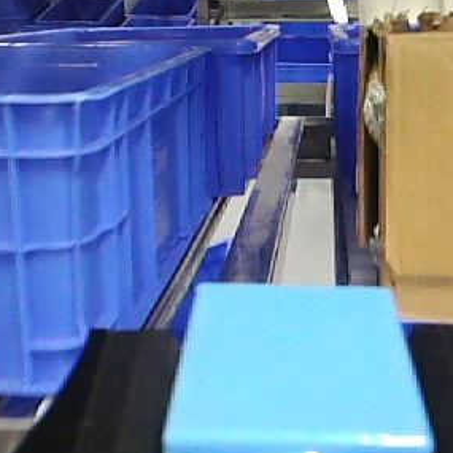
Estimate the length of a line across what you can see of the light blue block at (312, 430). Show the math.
Actual size ≈ 3.0 cm
Edges: (164, 430), (431, 430)
Apparent size = 431 - 164 = 267 px
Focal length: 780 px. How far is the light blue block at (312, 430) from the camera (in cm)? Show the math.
Distance = focal length * actual size / apparent size = 780 * 3.0 / 267 = 8.8 cm
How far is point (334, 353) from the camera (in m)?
0.10
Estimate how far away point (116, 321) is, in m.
0.46
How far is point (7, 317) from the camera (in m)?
0.42
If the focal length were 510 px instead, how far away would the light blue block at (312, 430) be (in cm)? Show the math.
Distance = focal length * actual size / apparent size = 510 * 3.0 / 267 = 5.7 cm
